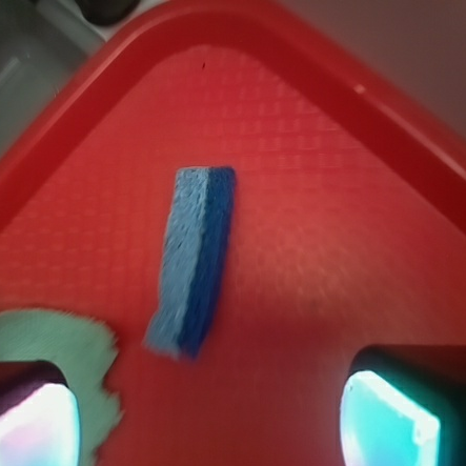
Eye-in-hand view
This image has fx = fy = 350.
Prompt: Let's figure out how wide the blue sponge is. [centimetres] Just the number.
Response: 3.0

Prompt: What's the real length of the blue sponge, longest dimension? [centimetres] Just the number.
Response: 8.9

Prompt: For this image, determine the depth of the blue sponge. [centimetres] Just the number.
Response: 16.0

